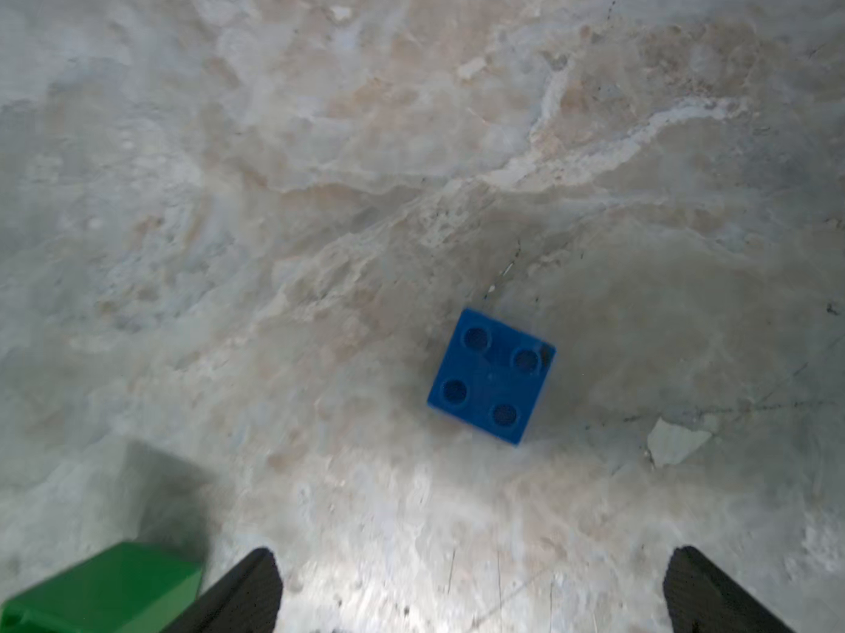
the small green lego brick at column 73, row 626 position wrt fingertips ... left: 11.2 centimetres, down: 3.3 centimetres and forward: 0.7 centimetres
sideways move to the blue brick at column 495, row 366 ... right: 0.9 centimetres
the blue brick at column 495, row 366 height off gripper centerline, wrist view ... up: 2.3 centimetres
